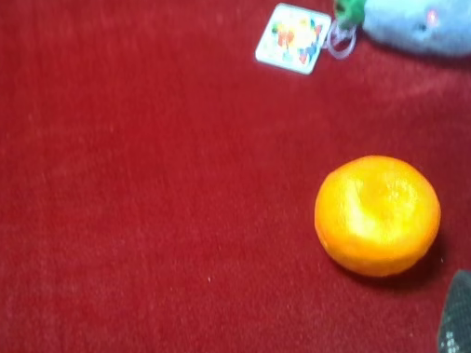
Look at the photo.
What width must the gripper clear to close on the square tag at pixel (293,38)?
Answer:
Approx. 2.0 in
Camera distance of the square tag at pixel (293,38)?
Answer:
Approx. 18.5 in
